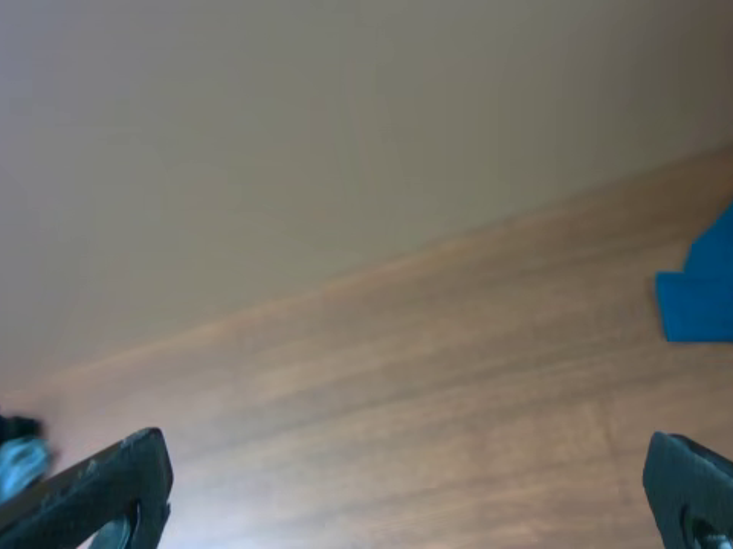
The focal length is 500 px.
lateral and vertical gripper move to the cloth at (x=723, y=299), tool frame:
right: 27 cm, down: 13 cm
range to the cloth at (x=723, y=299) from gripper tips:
44 cm
